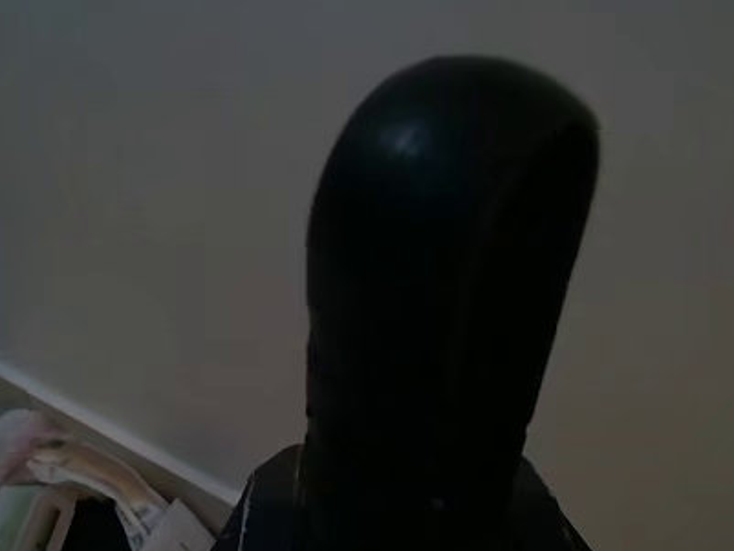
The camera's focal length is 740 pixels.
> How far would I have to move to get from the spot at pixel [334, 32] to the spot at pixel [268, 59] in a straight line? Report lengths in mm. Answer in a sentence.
Measured in 3D, the distance from the spot at pixel [334, 32] to the spot at pixel [268, 59] is 37mm.
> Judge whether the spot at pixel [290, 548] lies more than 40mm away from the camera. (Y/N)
Y
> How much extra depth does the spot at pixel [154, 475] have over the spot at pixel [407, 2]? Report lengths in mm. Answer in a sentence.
With the spot at pixel [407, 2] set to zero depth, the spot at pixel [154, 475] sits at 267mm.
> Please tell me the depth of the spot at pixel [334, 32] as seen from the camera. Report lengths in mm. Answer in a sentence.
From the viewpoint of this photo, the spot at pixel [334, 32] is 312mm away.
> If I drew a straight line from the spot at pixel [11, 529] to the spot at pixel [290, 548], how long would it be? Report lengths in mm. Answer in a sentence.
The estimated distance from the spot at pixel [290, 548] to the spot at pixel [11, 529] is 535mm.
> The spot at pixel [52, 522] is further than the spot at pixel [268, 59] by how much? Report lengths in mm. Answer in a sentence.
The depth gap between the spot at pixel [268, 59] and the farther spot at pixel [52, 522] is 203mm.
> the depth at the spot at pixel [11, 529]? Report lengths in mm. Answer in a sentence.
The spot at pixel [11, 529] sits 513mm from the camera.
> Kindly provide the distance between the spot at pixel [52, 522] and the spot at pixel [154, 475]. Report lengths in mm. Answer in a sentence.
Measured in 3D, the distance from the spot at pixel [52, 522] to the spot at pixel [154, 475] is 84mm.
